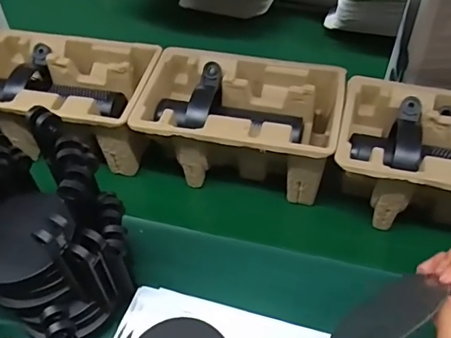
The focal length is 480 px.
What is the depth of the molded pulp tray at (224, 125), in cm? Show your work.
Edge pixels: (130, 114), (336, 145)
Actual span ≈ 25.3 cm
Span in pixels = √((336 − 130)² + (145 − 114)²) = 208 px
Distance = focal length × actual span ÷ span in pixels = 480 × 25.3 ÷ 208 = 58.4 cm
